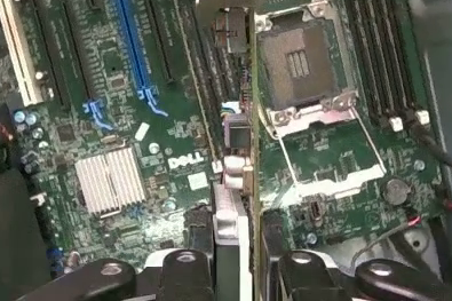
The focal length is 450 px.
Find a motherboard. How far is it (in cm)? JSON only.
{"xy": [156, 84], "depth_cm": 33.7}
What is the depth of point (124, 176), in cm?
33.4
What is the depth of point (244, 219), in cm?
13.5
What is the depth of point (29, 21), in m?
0.332
